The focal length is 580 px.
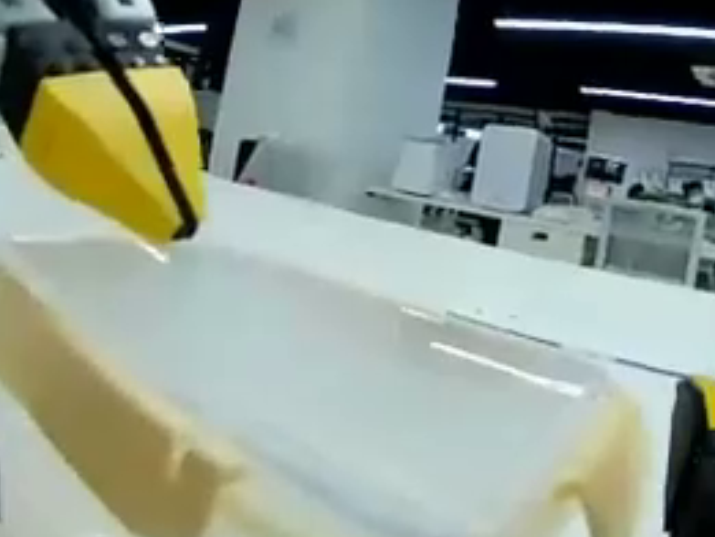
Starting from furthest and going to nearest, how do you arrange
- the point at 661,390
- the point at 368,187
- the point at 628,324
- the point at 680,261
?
the point at 368,187 > the point at 680,261 > the point at 628,324 > the point at 661,390

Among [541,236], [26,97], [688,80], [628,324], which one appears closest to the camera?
[26,97]

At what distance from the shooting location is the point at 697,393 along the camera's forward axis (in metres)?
0.108

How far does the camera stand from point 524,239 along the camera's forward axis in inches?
101.16

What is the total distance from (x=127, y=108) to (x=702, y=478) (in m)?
0.153

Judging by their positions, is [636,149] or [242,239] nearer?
[242,239]

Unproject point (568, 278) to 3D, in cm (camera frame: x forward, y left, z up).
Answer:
(90.5, -34.3, -2.7)

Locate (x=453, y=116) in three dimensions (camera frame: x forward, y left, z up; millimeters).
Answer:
(5550, -968, 1490)

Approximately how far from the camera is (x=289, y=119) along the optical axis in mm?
3432

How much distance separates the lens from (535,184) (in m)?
2.680

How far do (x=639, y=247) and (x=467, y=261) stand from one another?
167.9cm

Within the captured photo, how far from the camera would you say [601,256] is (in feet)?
7.658

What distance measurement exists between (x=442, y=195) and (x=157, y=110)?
2.835m

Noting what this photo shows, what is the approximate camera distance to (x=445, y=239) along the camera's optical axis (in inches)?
45.87

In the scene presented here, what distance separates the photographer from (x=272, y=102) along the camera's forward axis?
3.513 m

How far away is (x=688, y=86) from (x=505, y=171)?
3649mm

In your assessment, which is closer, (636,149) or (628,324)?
(628,324)

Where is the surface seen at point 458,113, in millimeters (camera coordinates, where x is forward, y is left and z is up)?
(5572, -1030, 1524)

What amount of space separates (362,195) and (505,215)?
3.124 feet

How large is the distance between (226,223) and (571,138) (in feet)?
17.370

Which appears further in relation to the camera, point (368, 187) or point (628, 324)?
point (368, 187)

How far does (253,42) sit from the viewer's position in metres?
3.627

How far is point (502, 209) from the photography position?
8.809 ft
